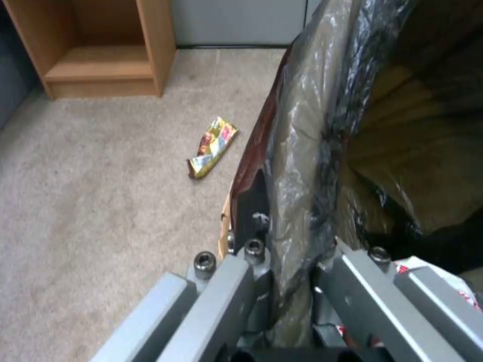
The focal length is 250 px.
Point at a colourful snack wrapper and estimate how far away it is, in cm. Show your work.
Pixel: (217, 139)
Opposite edges: (190, 177), (228, 122)
Size in pixels = √((228 - 190)² + (177 - 122)²) = 67 px
Actual size ≈ 18.3 cm
Depth = focal length · actual size / size in pixels = 250 · 18.3 / 67 = 68.3 cm
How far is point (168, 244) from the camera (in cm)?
53.9
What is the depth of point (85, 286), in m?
0.488
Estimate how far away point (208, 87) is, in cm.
91.1
